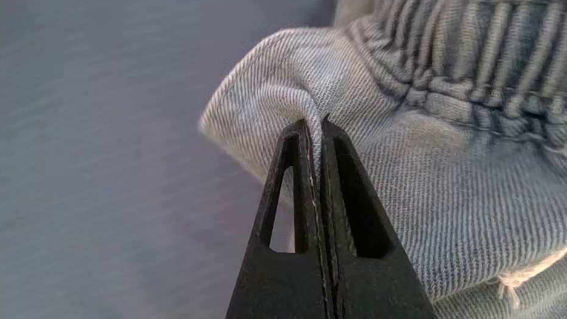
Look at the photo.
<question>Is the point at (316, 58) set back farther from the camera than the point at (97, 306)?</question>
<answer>no</answer>
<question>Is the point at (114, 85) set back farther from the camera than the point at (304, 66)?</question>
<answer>yes</answer>
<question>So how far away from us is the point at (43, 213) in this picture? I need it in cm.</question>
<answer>21.7 cm</answer>
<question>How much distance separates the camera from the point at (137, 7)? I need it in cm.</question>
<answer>23.5 cm</answer>
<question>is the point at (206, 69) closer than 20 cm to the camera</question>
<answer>no</answer>
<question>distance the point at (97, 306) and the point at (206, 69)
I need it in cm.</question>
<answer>15.2 cm</answer>
